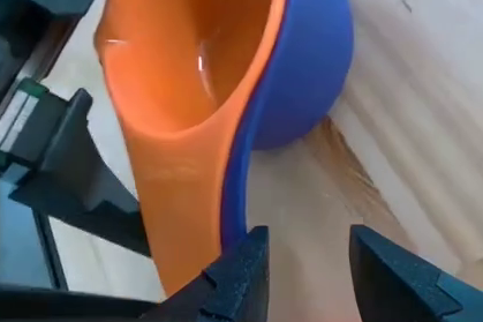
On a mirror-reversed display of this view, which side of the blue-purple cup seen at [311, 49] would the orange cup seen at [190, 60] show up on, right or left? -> right
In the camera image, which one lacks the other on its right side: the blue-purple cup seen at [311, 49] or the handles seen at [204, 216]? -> the blue-purple cup
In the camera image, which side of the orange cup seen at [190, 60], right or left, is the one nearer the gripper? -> right
